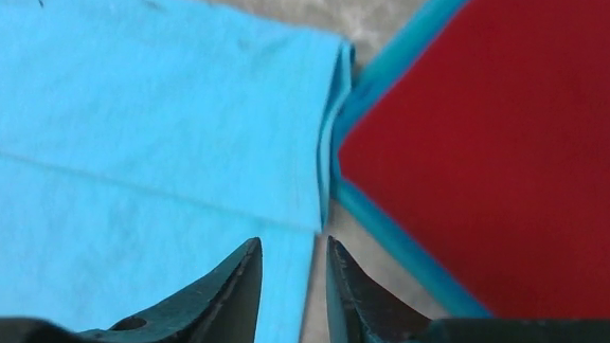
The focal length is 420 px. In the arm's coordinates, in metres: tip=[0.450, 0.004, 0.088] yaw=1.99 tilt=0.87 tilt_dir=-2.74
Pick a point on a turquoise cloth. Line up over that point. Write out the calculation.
Turquoise cloth: pixel (146, 130)
Going straight down, the gripper lands at: (294, 232)
Gap right in the image: about -0.078 m
Gap up in the image: about 0.053 m
Image right, in the arm's axes = (cos(yaw), sin(yaw)) = (cos(1.99), sin(1.99)) = (-0.407, 0.913)
Image up, in the arm's axes = (-sin(yaw), cos(yaw)) = (-0.913, -0.407)
Move = gap right * image right + gap up * image up = -0.078 * (-0.407, 0.913) + 0.053 * (-0.913, -0.407) = (-0.017, -0.093) m
Target = tip + move = (0.450, 0.004) + (-0.017, -0.093) = (0.433, -0.089) m
Distance to move = sqrt((-0.017)^2 + (-0.093)^2) = 0.095 m
Lined up already (within 0.02 m)? 0.095 >= 0.02, so no
